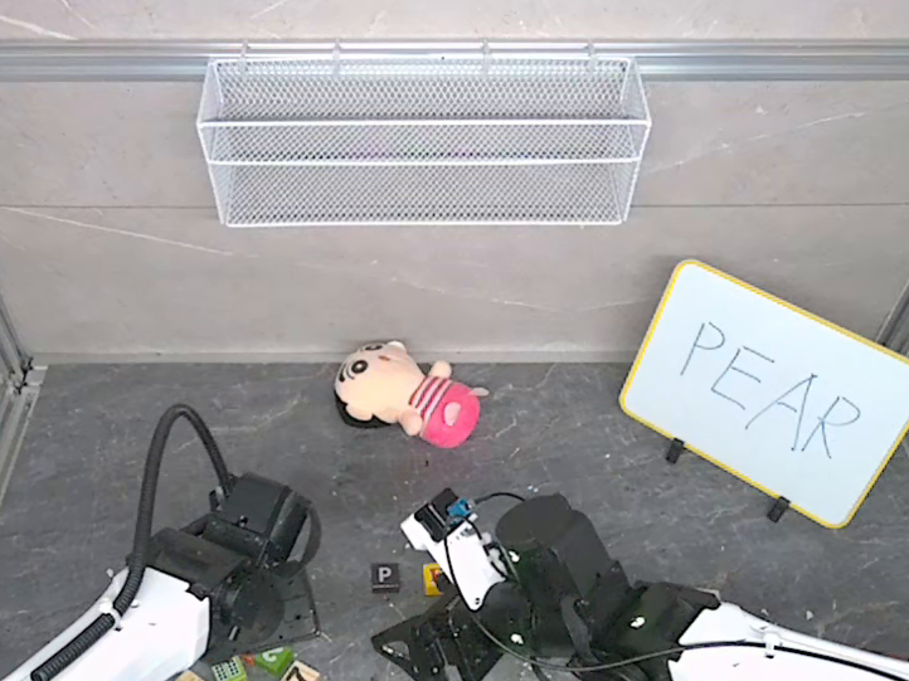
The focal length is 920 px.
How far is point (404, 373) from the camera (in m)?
1.127
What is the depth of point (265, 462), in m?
1.140
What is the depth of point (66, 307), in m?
1.213
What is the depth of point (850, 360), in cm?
97.7
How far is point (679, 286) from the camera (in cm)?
107.5
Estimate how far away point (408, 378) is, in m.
1.119
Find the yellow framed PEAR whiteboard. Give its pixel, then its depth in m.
(818, 417), 1.019 m
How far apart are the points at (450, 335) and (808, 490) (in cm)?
49.1
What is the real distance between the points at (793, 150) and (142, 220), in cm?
75.9
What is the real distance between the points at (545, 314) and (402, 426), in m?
0.264
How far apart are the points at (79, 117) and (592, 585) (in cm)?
75.1
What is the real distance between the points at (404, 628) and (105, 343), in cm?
73.7
